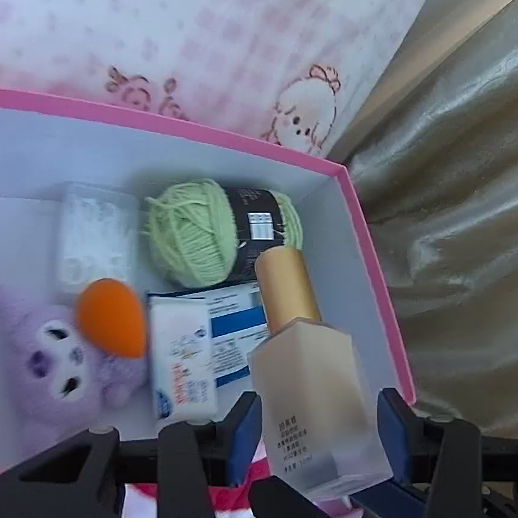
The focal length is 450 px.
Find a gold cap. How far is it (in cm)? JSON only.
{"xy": [281, 267], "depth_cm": 16.9}
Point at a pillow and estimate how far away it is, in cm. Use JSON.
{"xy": [257, 32], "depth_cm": 32.7}
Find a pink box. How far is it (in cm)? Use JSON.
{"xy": [31, 143], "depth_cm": 22.7}
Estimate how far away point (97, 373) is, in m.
0.243
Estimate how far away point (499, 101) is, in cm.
52.8
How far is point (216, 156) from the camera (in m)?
0.306
